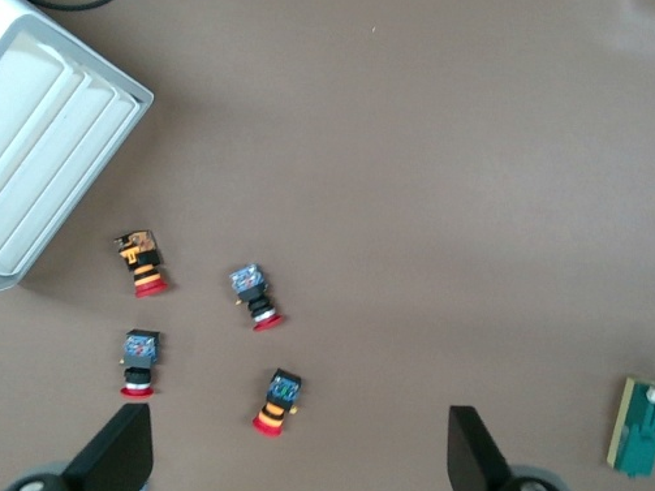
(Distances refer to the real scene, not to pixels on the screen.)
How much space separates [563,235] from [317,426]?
40.2 cm

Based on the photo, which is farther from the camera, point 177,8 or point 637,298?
point 637,298

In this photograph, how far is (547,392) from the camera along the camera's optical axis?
2.184 feet

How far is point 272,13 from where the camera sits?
59.6 cm

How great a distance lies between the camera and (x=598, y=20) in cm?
61.9

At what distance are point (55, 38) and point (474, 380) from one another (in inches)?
23.12

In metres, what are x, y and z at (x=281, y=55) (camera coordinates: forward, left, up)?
(0.602, 0.054, 0.227)

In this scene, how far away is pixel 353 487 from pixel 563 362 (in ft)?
1.06

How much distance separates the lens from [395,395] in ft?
2.14

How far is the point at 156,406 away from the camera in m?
0.64

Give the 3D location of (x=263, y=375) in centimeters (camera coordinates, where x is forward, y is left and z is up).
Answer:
(64.1, 8.1, -16.5)

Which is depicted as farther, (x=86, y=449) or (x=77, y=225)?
(x=77, y=225)

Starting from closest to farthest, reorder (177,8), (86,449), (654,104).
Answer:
1. (86,449)
2. (177,8)
3. (654,104)

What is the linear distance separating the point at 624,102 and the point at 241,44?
48.4 centimetres

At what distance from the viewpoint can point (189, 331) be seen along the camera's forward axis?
630 millimetres

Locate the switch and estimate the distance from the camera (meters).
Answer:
(283, 395), 0.615 meters

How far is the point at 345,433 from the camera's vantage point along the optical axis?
25.78 inches

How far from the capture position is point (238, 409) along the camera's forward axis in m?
0.64
